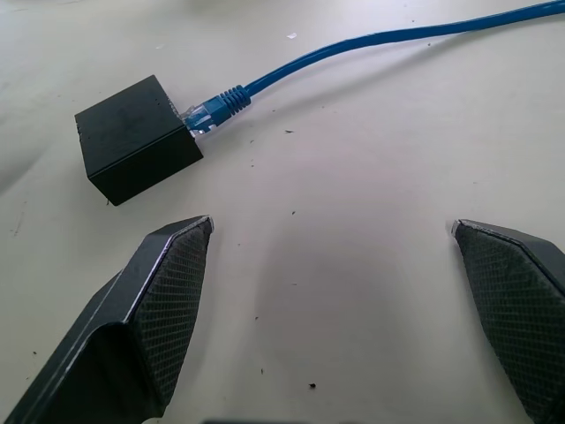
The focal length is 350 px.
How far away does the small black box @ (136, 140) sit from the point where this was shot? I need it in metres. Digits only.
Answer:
0.132
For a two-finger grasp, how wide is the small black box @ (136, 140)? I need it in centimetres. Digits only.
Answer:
4.0
